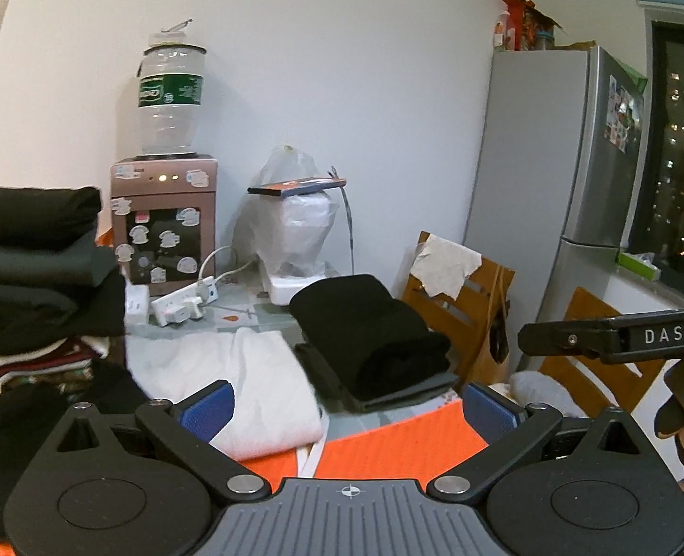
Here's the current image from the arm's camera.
(1) quick check: point [480, 465] or point [467, 145] closer to cam?
Solution: Point [480, 465] is in front.
(2) I'd like the distance from the camera to point [106, 404].
Solution: About 30.6cm from the camera.
(3) What is the depth value of point [629, 156]?
Solution: The depth is 99.6cm.
(4) Which has more distance from the camera: point [189, 357] or point [345, 154]?
Solution: Point [345, 154], I'd say.
(5) how far between point [480, 465] and point [467, 145]
Solution: My estimate is 144.2cm.
(6) How far does the camera sit from point [444, 124]?
Solution: Its depth is about 122.0cm.
